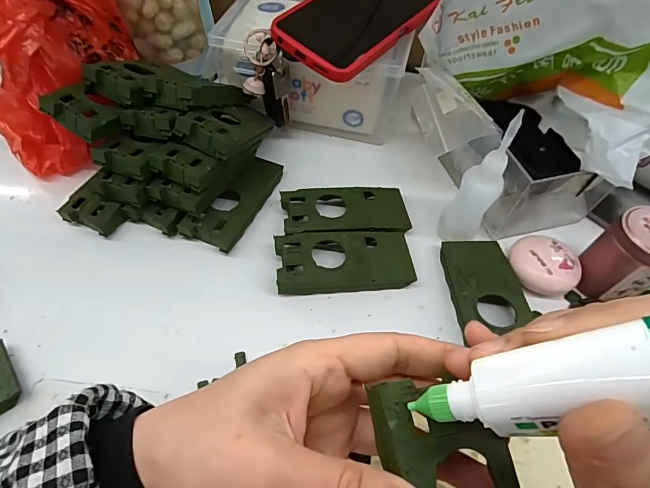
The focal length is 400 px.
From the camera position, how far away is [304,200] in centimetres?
33.7

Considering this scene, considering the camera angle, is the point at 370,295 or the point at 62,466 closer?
the point at 62,466

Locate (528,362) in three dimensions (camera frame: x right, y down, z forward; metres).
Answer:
(0.059, 0.035, 0.124)

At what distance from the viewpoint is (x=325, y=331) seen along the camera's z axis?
29.1 cm

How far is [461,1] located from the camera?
30.0cm

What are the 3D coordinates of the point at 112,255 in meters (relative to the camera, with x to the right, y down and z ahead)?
(-0.174, 0.010, 0.317)

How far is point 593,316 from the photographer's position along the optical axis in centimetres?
12.7

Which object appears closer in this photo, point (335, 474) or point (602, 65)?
point (335, 474)

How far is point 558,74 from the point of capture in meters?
0.330

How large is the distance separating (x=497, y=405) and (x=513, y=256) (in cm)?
22.0

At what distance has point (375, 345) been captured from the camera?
0.577 ft

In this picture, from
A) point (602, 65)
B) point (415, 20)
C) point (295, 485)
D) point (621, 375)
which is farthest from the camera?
point (415, 20)

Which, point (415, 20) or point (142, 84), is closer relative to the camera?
point (142, 84)

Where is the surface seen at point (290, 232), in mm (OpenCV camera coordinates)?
(-28, -9, 317)

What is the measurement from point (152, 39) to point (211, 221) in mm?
220

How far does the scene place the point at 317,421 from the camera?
0.588 feet

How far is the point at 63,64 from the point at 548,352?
0.372 m

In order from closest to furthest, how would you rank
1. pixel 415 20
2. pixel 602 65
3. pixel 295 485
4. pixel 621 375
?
pixel 621 375, pixel 295 485, pixel 602 65, pixel 415 20

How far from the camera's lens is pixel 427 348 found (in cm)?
17.9

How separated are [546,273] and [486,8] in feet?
0.638

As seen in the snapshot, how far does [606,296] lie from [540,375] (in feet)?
0.775

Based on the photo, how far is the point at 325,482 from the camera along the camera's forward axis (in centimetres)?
13.7

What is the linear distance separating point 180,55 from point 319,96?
160mm
